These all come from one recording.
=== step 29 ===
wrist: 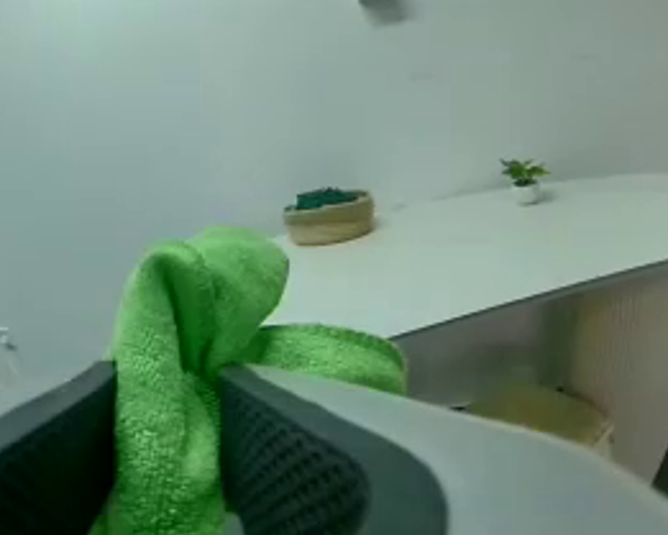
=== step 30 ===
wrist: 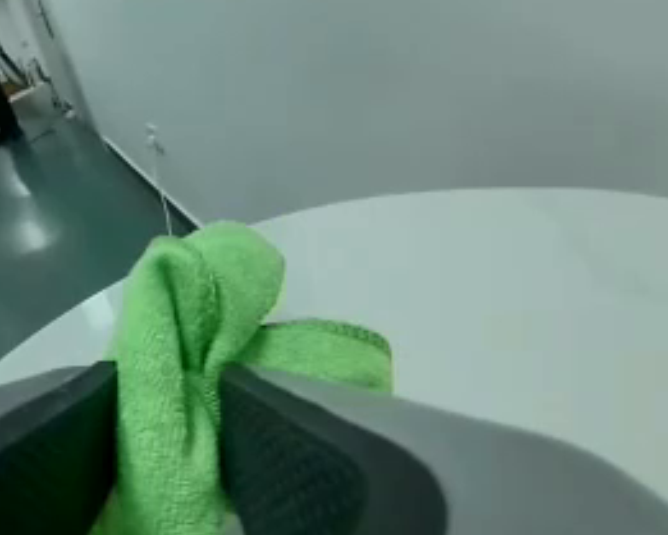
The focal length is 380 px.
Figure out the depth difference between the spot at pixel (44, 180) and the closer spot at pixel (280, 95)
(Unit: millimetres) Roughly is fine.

1277 millimetres

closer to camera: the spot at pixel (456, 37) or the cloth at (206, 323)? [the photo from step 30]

the cloth at (206, 323)

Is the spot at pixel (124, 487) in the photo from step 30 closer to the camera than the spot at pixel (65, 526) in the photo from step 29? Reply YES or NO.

NO

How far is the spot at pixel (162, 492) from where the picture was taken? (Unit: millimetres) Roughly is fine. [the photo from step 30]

96 millimetres

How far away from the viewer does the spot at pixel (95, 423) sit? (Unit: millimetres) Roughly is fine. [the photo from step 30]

87 millimetres

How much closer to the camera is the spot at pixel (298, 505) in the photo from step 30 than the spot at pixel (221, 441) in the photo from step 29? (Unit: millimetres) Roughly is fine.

22 millimetres

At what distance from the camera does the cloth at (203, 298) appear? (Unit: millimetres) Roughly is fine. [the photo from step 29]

108 millimetres

